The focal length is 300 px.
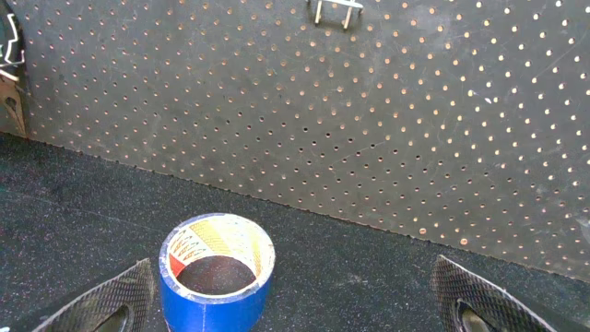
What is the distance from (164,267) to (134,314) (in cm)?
13.5

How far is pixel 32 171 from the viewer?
35.2 cm

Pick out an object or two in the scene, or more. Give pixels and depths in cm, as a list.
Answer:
- blue tape roll [218,276]: 27.5 cm

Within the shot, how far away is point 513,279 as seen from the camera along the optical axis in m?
0.338

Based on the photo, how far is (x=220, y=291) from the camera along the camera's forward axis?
0.860 ft

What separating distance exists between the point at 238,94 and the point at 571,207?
0.382m

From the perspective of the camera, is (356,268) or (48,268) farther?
(356,268)

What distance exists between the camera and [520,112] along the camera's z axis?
0.294 metres

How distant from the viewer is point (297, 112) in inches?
13.05

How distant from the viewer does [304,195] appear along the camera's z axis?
37.2 centimetres

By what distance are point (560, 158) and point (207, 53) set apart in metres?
0.381

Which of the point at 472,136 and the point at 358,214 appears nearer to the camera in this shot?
the point at 472,136

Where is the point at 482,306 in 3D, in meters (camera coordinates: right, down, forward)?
(0.047, 0.034, 0.074)

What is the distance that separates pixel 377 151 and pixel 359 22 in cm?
13.3

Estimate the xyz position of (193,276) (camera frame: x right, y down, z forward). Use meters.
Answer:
(-0.090, 0.096, 0.269)

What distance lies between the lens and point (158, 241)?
0.297m

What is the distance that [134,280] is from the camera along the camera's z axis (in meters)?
0.085

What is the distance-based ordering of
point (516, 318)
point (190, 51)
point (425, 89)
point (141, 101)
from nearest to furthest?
point (516, 318) → point (425, 89) → point (190, 51) → point (141, 101)
